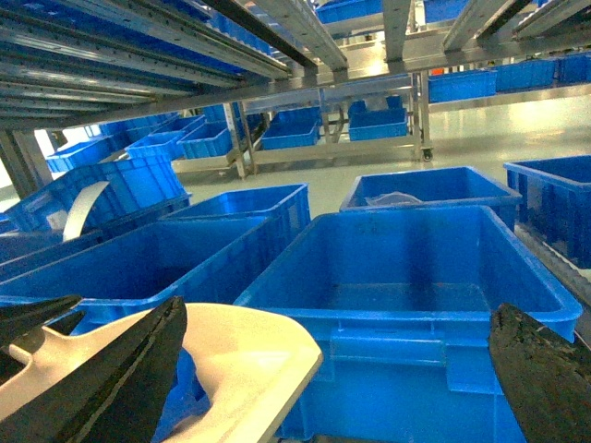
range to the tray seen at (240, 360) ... 311 mm
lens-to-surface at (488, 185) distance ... 876 mm
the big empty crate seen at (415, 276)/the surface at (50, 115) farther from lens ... the surface at (50, 115)
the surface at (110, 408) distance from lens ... 67 mm
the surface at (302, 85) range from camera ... 1062 mm
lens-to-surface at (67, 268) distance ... 679 mm
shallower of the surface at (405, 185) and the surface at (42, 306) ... the surface at (42, 306)
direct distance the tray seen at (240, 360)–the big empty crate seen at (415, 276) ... 519 mm
